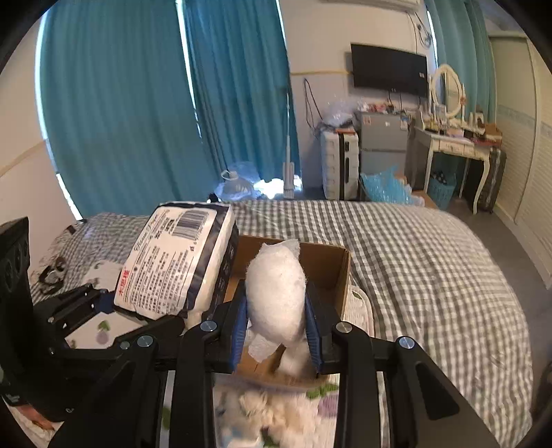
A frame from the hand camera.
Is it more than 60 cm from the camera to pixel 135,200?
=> yes
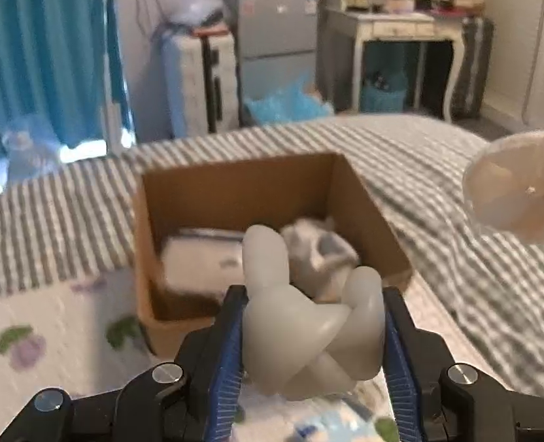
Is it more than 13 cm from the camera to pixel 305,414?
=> yes
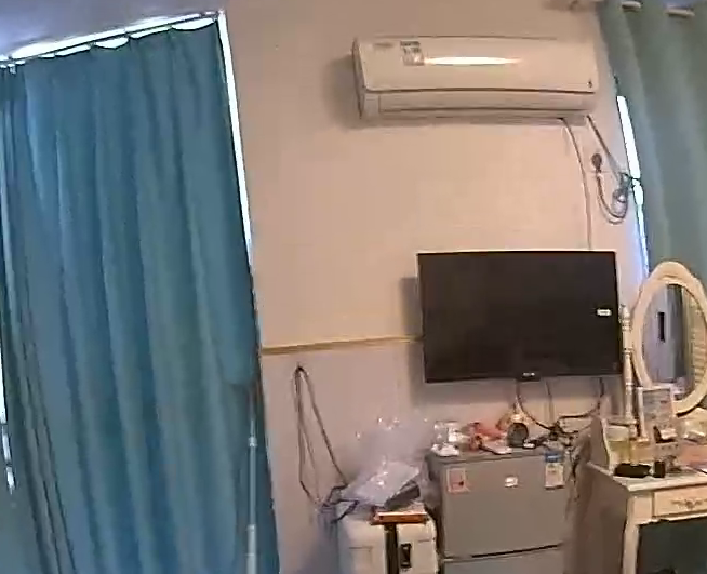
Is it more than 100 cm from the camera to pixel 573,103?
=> yes
